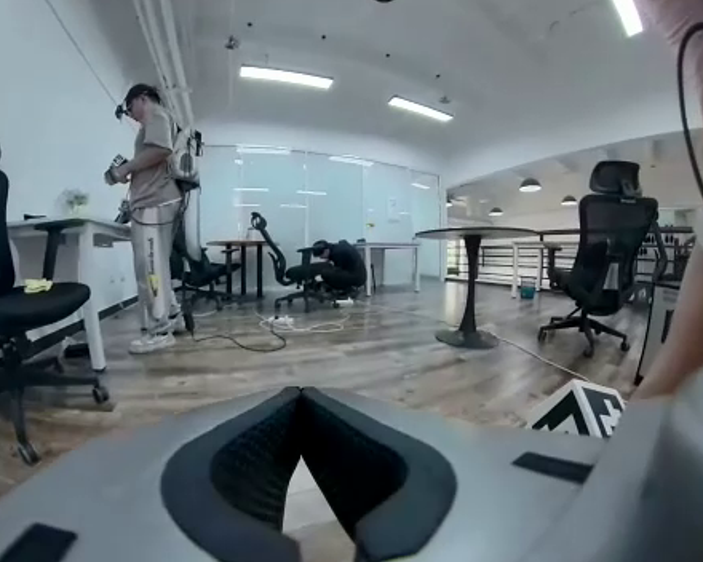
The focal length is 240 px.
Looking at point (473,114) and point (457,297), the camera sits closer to point (457,297).
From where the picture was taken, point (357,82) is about 338cm away.
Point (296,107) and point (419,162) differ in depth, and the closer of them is point (296,107).
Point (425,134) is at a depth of 489cm.
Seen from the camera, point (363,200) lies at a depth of 431cm.
